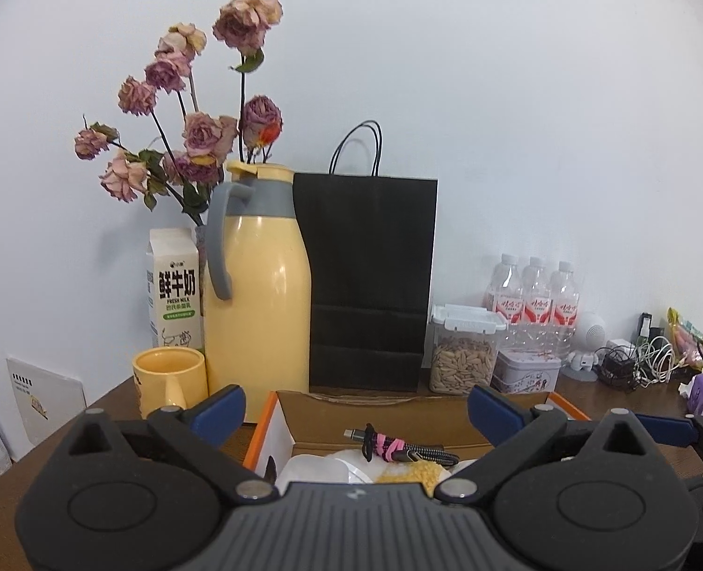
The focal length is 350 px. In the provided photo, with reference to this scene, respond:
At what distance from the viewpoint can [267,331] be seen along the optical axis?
38.8 cm

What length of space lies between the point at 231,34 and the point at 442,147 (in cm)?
41.5

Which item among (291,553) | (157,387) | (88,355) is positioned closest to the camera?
(291,553)

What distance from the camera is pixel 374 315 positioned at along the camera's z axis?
51.9cm

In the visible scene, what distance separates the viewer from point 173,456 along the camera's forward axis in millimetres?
71

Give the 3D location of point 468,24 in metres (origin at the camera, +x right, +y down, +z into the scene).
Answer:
(0.236, -0.543, 0.543)

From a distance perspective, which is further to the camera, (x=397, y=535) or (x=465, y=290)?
(x=465, y=290)

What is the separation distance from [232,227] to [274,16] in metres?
0.27

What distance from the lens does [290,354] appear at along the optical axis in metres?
0.41

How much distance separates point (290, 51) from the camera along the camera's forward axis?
570 mm

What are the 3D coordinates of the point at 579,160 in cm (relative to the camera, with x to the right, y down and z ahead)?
(46.6, -26.3, 57.5)

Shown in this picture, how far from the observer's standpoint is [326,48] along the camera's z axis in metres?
0.57

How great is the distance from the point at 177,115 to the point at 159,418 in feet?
2.33

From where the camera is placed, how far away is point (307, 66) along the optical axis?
575 mm

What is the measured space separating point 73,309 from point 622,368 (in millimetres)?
1251

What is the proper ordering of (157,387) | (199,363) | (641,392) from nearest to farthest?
1. (157,387)
2. (199,363)
3. (641,392)

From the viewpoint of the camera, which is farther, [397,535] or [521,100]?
[521,100]

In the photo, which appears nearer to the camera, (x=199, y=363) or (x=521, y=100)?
(x=199, y=363)

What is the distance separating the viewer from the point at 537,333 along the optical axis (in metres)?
0.57

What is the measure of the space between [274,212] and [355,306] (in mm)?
200

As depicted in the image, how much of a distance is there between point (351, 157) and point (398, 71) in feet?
0.66

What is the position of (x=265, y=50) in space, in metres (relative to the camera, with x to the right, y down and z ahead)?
(-0.174, -0.473, 0.571)

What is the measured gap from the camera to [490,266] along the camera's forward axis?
0.61 metres
